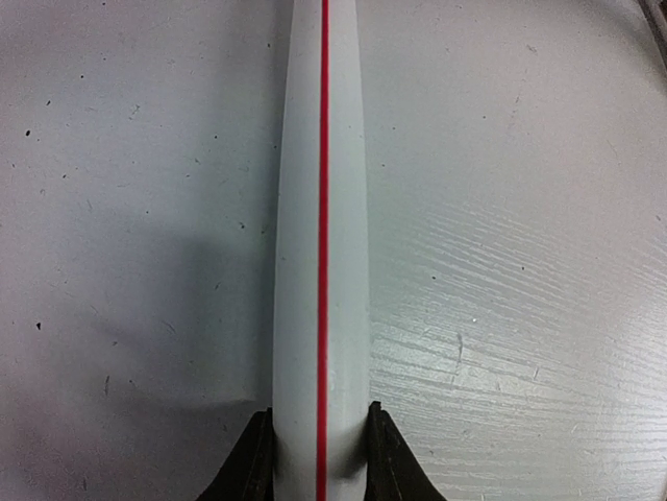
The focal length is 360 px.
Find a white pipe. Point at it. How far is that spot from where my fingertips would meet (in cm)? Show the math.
Where the fingertips would meet: pixel (325, 423), depth ~ 9.4 cm
White pipe: pixel (323, 230), depth ~ 10.1 cm
Forward = object depth - fingertip depth = 10.1 - 9.4 = 0.7 cm
Right of the fingertips ~ -0.1 cm
Down from the fingertips ~ -5.6 cm
Distance = sqrt(forward**2 + right**2 + down**2) = sqrt(0.7**2 + (-0.1)**2 + (-5.6)**2) = 5.6 cm
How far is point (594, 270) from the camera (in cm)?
11.4
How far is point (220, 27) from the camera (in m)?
0.14
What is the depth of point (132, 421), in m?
0.10
